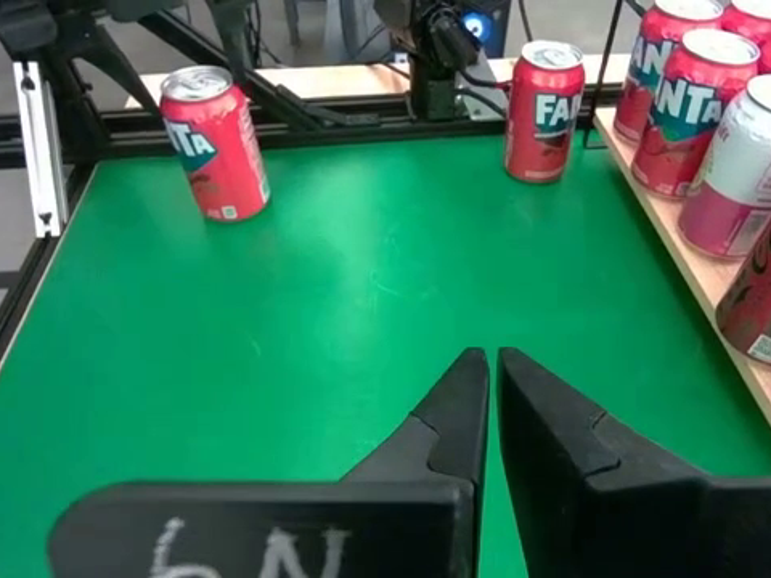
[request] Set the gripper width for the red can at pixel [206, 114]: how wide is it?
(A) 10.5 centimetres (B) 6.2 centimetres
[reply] (B)
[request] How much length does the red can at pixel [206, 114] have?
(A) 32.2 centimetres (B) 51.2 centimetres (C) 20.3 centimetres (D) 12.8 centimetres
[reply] (D)
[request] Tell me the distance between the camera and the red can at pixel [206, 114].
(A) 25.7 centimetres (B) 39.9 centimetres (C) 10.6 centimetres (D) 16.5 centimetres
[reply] (B)
